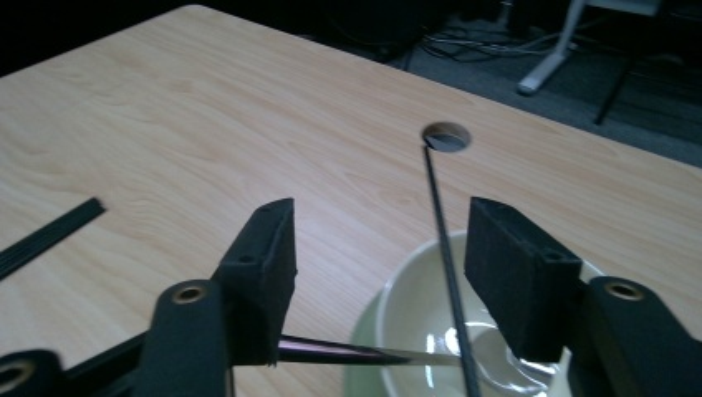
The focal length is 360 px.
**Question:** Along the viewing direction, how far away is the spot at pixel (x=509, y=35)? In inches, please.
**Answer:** 72.1 in

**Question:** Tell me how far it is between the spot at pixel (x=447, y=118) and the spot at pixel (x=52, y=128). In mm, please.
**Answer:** 440 mm

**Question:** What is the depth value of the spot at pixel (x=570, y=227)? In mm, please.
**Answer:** 280 mm

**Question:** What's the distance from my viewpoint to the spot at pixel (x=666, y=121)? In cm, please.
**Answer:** 133.7 cm

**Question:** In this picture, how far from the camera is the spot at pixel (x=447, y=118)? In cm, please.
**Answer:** 38.0 cm

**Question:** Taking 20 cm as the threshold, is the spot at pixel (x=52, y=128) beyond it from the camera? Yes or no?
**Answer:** Yes

